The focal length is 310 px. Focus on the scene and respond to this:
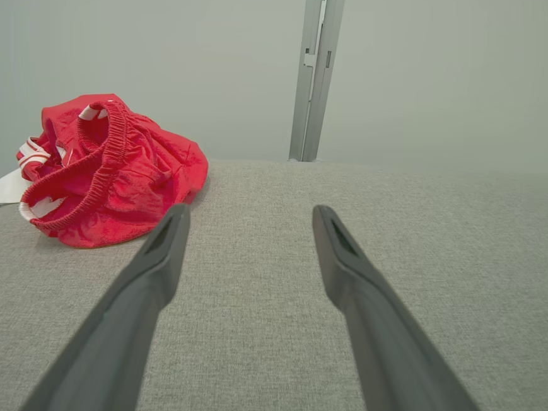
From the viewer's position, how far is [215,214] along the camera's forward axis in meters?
0.330

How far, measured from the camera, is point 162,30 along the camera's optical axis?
2.062 ft

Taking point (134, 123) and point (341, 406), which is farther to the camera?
point (134, 123)

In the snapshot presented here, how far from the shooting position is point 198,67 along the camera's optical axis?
0.675m

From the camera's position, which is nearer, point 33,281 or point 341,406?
point 341,406

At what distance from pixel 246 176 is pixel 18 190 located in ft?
0.964

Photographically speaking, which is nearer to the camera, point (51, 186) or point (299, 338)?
point (299, 338)

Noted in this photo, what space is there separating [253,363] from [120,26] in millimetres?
716

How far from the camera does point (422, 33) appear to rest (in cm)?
67.4

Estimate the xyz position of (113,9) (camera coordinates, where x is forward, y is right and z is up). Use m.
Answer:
(0.597, -0.336, 0.414)

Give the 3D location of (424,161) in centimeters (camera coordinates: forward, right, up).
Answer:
(83.2, 38.6, 11.6)

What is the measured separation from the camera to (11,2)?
1.859ft

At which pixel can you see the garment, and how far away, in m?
[115,176], 0.273 m

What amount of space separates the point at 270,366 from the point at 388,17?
0.716 metres

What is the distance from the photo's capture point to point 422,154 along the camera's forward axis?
82.5cm

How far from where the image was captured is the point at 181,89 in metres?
0.695

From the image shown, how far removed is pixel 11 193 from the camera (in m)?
0.355

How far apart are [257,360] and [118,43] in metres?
0.710
